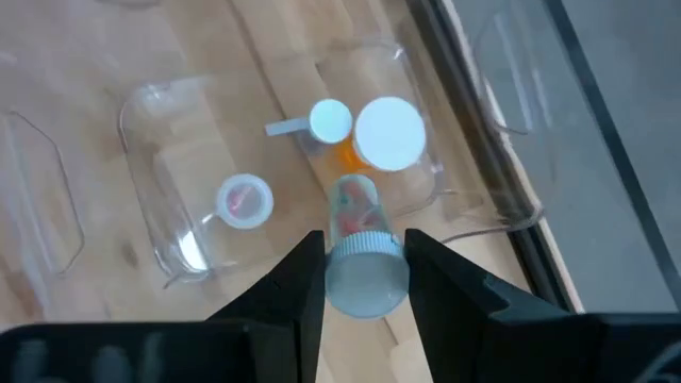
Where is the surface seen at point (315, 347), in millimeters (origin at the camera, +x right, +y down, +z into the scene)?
(-5, 38, 83)

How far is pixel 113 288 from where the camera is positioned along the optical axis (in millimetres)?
237

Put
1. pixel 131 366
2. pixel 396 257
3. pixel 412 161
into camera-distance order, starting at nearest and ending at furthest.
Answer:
1. pixel 131 366
2. pixel 396 257
3. pixel 412 161

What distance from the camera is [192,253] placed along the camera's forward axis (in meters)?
0.248

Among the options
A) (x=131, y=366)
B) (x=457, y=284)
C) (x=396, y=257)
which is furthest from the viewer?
(x=396, y=257)

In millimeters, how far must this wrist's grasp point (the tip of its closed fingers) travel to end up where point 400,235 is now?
176

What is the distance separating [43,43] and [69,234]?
0.133 meters

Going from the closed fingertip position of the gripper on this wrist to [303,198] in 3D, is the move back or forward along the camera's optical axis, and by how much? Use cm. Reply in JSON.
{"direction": "forward", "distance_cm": 15.6}

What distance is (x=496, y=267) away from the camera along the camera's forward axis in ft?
0.969

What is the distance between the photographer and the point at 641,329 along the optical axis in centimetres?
3.6

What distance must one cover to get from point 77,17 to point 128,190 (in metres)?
0.127

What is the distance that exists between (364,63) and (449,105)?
0.080 metres

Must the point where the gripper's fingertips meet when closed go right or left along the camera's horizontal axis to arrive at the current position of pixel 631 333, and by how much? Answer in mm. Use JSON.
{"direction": "right", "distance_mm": 20}

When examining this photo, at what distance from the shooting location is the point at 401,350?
275mm

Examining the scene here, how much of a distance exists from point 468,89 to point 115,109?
0.868ft

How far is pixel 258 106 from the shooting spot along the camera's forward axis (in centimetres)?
26.2

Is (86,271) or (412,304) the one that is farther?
(86,271)

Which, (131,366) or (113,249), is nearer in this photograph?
(131,366)

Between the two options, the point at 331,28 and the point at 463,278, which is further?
the point at 331,28

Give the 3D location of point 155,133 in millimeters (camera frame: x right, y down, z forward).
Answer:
(-130, -40, 247)

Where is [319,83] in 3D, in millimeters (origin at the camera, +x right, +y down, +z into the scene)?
(-14, -83, 272)

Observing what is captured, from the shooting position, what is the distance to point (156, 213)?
0.245m

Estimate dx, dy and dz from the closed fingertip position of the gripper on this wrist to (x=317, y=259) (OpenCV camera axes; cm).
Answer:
(-1.5, -0.1, -2.5)

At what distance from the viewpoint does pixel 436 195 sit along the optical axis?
28.8 cm

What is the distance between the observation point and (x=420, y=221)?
0.284 m

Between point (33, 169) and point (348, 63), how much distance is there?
9.25 inches

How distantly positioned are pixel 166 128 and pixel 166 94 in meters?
0.025
